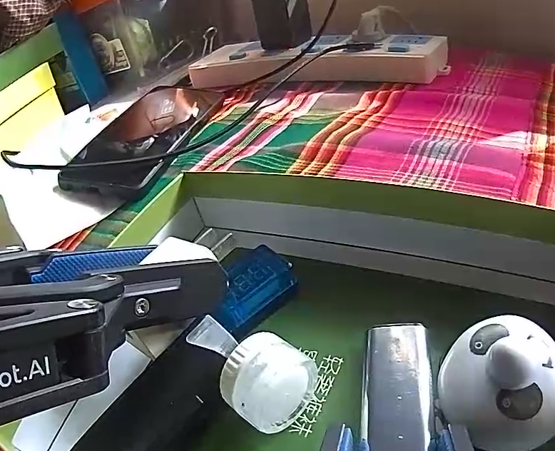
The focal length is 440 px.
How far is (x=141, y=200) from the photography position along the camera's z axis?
0.916ft

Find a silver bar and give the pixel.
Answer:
(399, 392)

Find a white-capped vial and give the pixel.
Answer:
[270, 382]

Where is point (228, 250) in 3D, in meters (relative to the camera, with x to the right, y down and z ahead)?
(-0.023, 0.011, 0.210)

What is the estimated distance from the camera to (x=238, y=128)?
1.092ft

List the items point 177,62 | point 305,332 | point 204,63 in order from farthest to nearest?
point 177,62, point 204,63, point 305,332

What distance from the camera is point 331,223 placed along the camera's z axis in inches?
7.16

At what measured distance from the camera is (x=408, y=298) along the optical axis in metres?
0.158

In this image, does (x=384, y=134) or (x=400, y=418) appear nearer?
(x=400, y=418)

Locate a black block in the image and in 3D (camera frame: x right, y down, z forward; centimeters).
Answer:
(145, 428), at (-4.2, 5.6, 11.6)

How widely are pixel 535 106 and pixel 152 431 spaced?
0.314 meters

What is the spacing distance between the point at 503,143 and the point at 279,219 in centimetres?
14.8

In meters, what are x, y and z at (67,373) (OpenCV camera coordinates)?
(-0.043, 0.026, 0.077)

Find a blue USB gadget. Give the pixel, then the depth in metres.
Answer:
[260,282], 0.166 metres

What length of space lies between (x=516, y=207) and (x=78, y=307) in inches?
5.32

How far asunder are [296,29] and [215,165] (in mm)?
196

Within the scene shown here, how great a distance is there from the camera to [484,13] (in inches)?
15.73

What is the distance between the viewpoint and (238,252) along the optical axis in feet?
0.671

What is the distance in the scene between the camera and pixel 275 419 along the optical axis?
0.122m

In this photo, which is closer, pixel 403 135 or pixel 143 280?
pixel 143 280

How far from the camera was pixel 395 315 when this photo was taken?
154 mm
